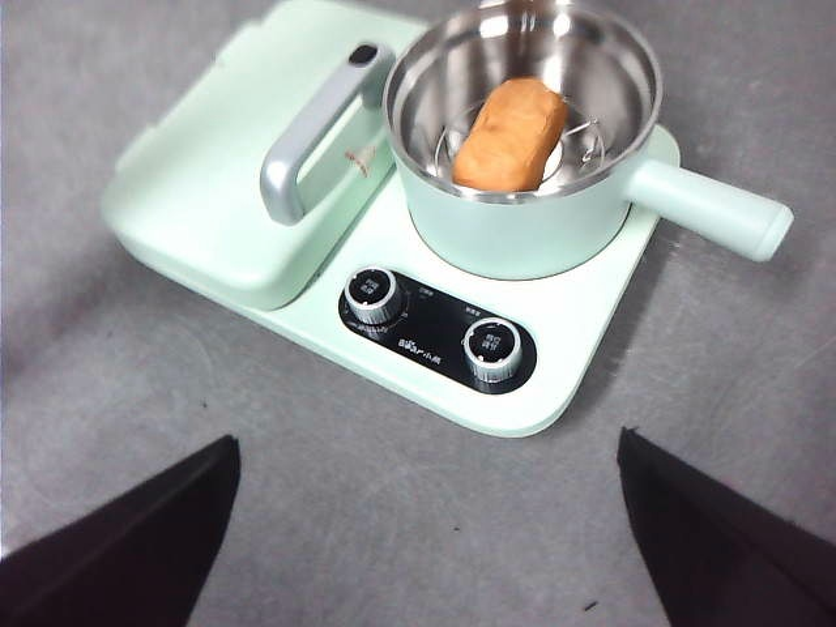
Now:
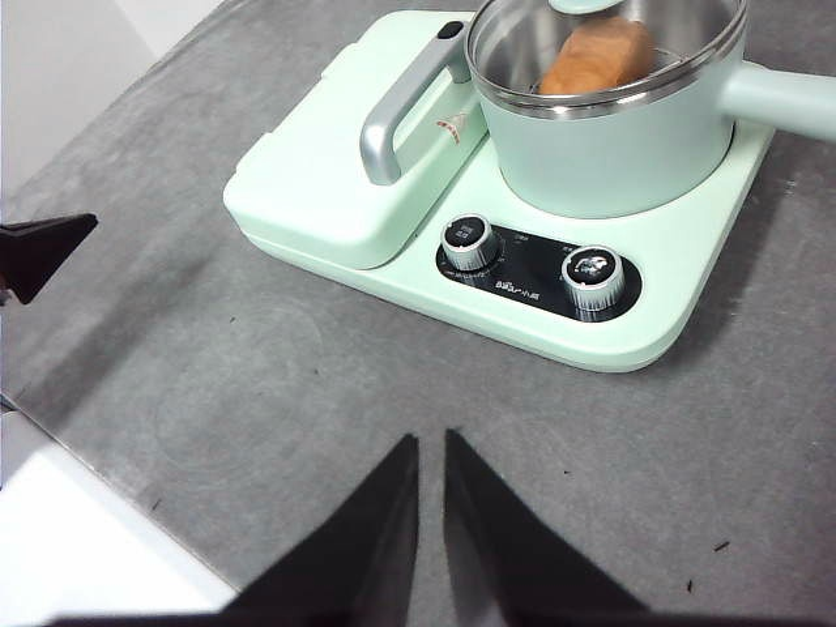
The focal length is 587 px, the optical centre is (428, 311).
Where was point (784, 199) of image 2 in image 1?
[669, 260]
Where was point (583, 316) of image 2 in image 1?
[481, 387]
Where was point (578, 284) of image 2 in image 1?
[478, 359]
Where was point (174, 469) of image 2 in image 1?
[46, 508]
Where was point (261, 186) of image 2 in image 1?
[144, 201]
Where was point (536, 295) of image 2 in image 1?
[437, 359]
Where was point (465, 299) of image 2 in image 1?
[366, 355]
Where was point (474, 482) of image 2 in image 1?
on the gripper
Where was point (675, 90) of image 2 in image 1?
[588, 186]
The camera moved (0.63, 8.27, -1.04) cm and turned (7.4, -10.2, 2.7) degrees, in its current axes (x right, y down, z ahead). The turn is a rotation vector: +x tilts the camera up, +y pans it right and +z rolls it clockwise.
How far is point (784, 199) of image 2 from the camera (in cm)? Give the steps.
Match in image 1: (669, 260)
Lens distortion: small
Corrected for the turn = (669, 260) rotated by (-7.4, 10.2, -2.7) degrees = (800, 320)
Parallax in y = 320 - 199 = 121 px
Pixels from centre = 320 - 311 = 9 px
Depth = (focal length × move down - pixels from centre × move ahead) / parallax = (587 × 8.27 - 9 × (-1.04)) / 121 = (4854.49 - (-9.36)) / 121 = 4863.85 / 121 = 40.2 cm
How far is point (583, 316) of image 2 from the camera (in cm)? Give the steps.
Match in image 1: (481, 387)
Lens distortion: small
Corrected for the turn = (481, 387) rotated by (-7.4, 10.2, -2.7) degrees = (598, 465)
Parallax in y = 465 - 316 = 149 px
Pixels from centre = 465 - 311 = 154 px
Depth = (focal length × move down - pixels from centre × move ahead) / parallax = (587 × 8.27 - 154 × (-1.04)) / 149 = (4854.49 - (-160.16)) / 149 = 5014.65 / 149 = 33.7 cm
